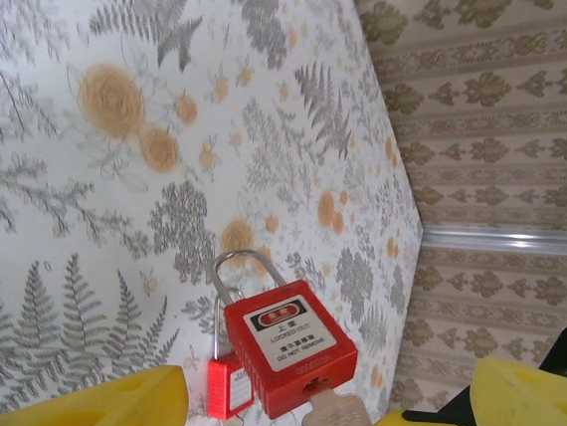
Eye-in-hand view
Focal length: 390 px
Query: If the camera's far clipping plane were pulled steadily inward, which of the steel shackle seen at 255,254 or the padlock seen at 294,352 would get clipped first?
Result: the steel shackle
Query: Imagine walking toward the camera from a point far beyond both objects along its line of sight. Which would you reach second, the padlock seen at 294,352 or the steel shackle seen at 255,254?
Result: the padlock
